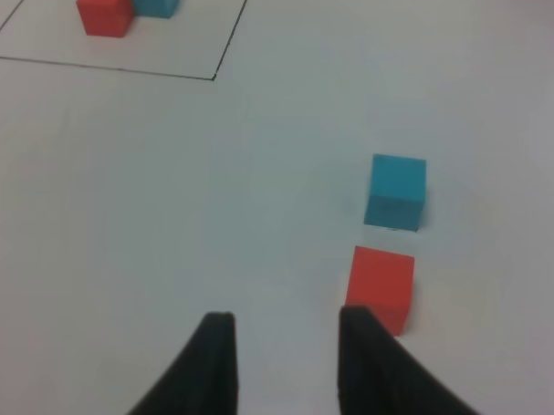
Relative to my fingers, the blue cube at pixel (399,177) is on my right.
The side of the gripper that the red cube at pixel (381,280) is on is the right.
